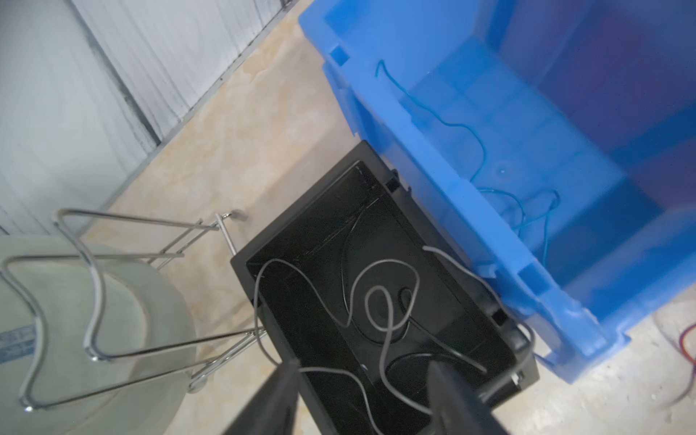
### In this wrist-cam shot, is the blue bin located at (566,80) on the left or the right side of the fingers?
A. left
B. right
B.

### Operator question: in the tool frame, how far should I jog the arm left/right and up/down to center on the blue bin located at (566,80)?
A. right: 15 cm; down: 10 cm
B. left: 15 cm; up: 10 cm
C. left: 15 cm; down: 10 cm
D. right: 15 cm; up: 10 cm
D.

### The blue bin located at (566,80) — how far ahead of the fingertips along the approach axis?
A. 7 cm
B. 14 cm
B.

